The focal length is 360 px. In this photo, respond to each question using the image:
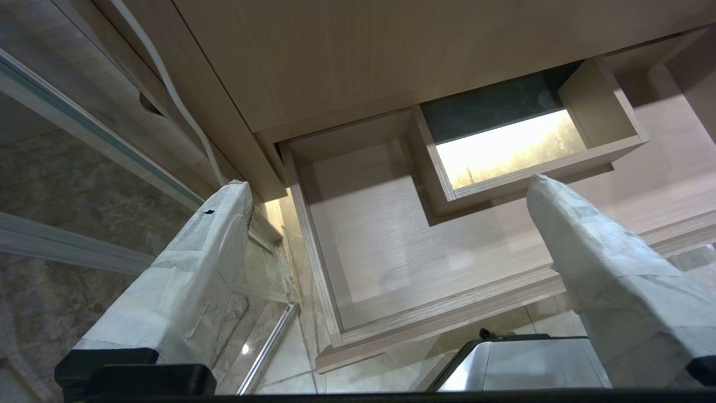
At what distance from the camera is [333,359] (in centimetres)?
51.3

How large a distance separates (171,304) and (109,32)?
1.017ft

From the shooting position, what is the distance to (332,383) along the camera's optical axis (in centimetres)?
87.6

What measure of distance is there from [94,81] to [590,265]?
382mm

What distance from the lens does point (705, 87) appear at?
78.4cm

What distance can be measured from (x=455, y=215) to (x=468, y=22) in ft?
1.358

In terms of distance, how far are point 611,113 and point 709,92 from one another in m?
0.255

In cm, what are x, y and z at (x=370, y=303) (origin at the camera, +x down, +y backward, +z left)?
(20.1, -71.8, -2.6)

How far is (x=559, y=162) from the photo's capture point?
66.6 cm

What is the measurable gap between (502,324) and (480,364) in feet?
0.898

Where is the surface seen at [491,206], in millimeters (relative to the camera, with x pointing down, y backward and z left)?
(9, -767, -286)

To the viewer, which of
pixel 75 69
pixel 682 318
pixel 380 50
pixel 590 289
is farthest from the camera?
pixel 380 50

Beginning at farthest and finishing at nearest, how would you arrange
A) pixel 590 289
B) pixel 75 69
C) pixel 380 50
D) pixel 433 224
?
pixel 433 224 > pixel 380 50 > pixel 75 69 > pixel 590 289

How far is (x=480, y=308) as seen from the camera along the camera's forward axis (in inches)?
22.82

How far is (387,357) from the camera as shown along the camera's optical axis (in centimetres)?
88.4

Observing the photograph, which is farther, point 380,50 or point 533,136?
point 533,136

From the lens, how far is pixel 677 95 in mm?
831

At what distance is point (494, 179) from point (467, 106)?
28.8 cm

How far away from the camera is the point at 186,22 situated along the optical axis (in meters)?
0.310

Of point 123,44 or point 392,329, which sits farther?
point 392,329

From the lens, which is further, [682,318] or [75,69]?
[75,69]

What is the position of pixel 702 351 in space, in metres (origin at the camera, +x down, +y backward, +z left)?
(0.027, -0.065, -0.063)

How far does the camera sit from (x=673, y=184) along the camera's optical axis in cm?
77.9
